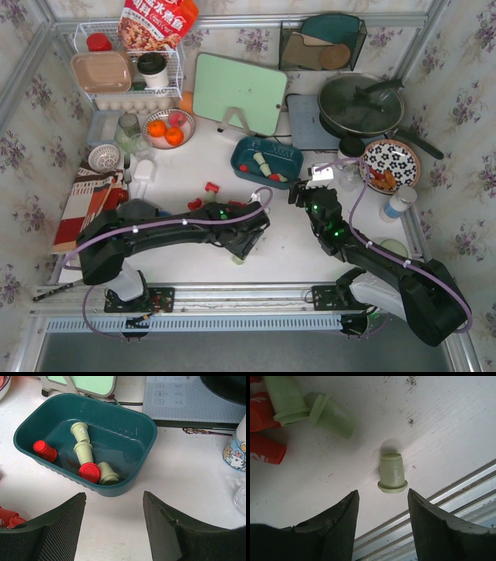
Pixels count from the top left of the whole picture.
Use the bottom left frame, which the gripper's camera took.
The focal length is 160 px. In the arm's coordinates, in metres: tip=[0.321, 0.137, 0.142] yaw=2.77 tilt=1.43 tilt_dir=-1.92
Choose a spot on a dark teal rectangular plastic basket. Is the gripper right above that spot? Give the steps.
Dark teal rectangular plastic basket: at (146, 422)
Going straight down, the gripper lands at: (120, 531)
Error right in the image: about 0.055 m
Error up in the image: about 0.171 m
Image right, in the arm's axes = (cos(yaw), sin(yaw)) = (cos(2.77), sin(2.77)) = (-0.932, 0.363)
Image up, in the arm's axes = (-sin(yaw), cos(yaw)) = (-0.363, -0.932)
Move = error right * image right + error up * image up = 0.055 * (-0.932, 0.363) + 0.171 * (-0.363, -0.932) = (-0.113, -0.139) m
New position = tip + move = (0.321, 0.137) + (-0.113, -0.139) = (0.208, -0.002) m
Length of the move = sqrt((-0.113)^2 + (-0.139)^2) = 0.179 m
Lined up (within 0.02 m)? 0.179 >= 0.02, so no
